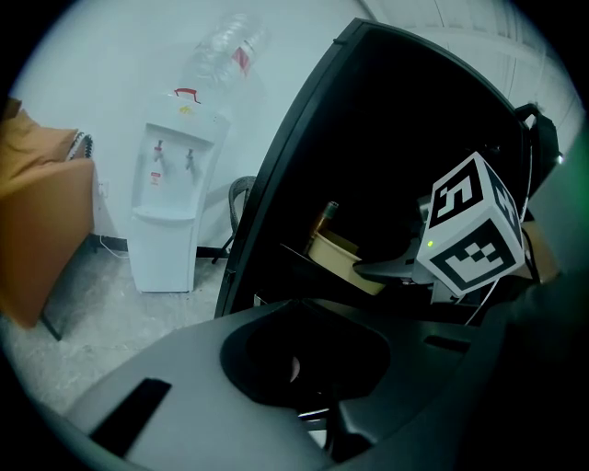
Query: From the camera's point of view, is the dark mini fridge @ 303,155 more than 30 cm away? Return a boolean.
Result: false
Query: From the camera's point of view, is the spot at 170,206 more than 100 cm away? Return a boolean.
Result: false
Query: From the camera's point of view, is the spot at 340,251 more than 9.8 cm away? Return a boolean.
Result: true
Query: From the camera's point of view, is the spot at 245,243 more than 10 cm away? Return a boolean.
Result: true
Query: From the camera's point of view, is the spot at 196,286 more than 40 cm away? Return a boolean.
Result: true
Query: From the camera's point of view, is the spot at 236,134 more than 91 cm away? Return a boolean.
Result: false
